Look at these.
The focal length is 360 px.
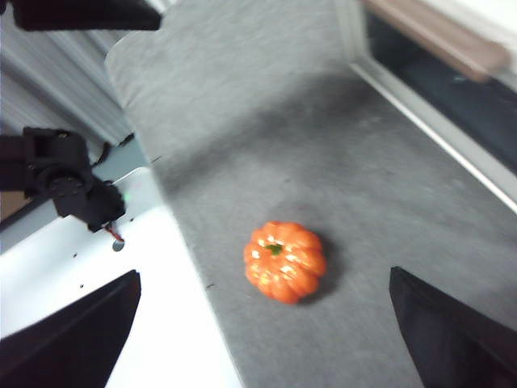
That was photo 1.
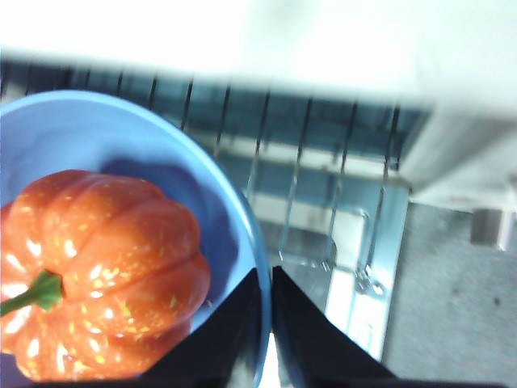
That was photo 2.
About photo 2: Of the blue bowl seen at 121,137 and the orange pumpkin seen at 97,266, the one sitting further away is the blue bowl.
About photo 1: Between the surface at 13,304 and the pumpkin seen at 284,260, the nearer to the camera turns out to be the pumpkin seen at 284,260.
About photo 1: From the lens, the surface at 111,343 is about 10.3 centimeters away.
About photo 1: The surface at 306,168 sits 45.8 centimeters from the camera.
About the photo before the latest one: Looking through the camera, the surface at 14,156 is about 37.2 centimeters away.
